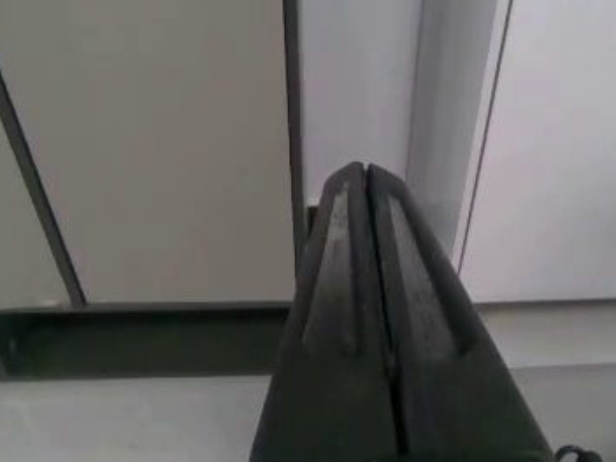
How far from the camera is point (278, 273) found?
0.585 meters

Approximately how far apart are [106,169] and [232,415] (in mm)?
320

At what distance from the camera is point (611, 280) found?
23.73 inches

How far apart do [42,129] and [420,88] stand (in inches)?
16.47

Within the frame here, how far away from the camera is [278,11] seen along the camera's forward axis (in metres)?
0.430

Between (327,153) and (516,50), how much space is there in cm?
38.4

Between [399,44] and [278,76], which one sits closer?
[278,76]

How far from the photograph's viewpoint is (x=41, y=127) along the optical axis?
1.604ft

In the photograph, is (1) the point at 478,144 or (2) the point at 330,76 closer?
(1) the point at 478,144

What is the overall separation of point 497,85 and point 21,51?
1.256 ft

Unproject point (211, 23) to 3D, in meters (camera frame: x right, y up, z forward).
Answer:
(-0.074, 0.160, 0.437)

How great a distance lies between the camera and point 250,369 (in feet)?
2.251

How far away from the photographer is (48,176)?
51.5cm

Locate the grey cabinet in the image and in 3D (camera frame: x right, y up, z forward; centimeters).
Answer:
[137,95], at (-14.0, 11.2, 47.0)

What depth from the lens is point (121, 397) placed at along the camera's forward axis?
2.228 ft

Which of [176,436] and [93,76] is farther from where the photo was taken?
[176,436]

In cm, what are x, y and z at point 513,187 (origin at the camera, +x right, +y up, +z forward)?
(18.9, 4.0, 52.0)

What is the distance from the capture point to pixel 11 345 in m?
0.673
